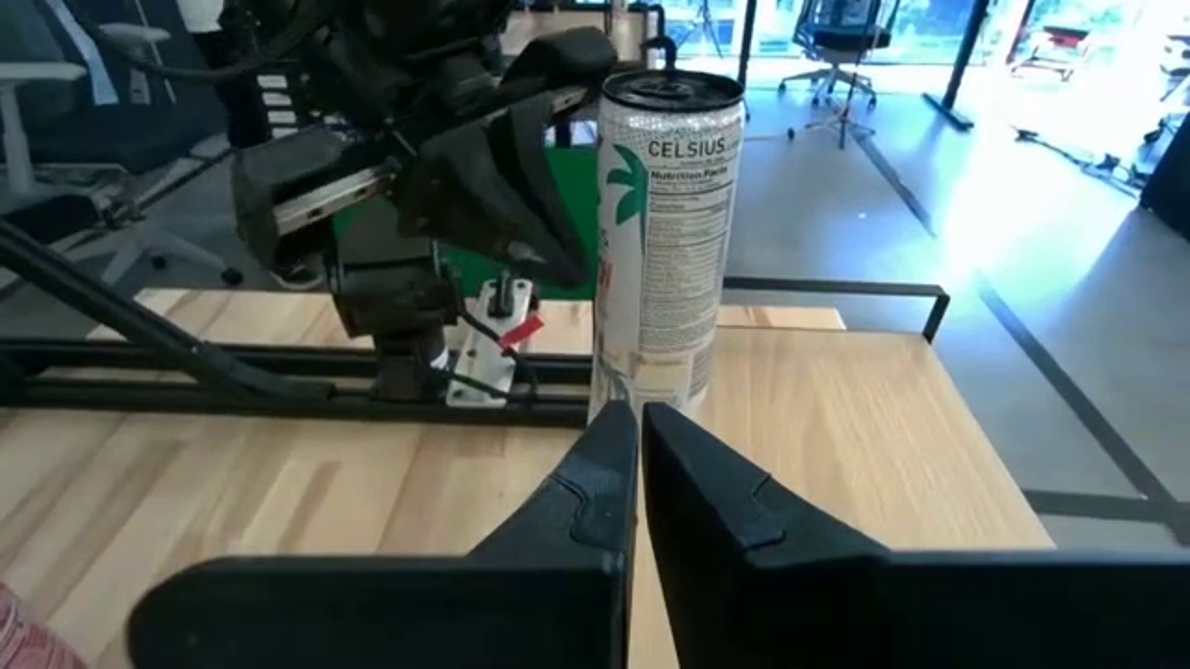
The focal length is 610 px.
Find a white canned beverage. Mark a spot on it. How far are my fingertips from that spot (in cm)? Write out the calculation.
Where the fingertips would meet: at (651, 432), depth ~ 10.9 cm
White canned beverage: at (672, 112), depth ~ 22.4 cm
Forward = object depth - fingertip depth = 22.4 - 10.9 = 11.5 cm
Right of the fingertips ~ 1.9 cm
Down from the fingertips ~ -9.9 cm
Total distance = sqrt(forward**2 + right**2 + down**2) = sqrt(11.5**2 + 1.9**2 + (-9.9)**2) = 15.3 cm
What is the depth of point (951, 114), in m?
3.916
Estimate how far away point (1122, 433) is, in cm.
162.0
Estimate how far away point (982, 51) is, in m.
4.021
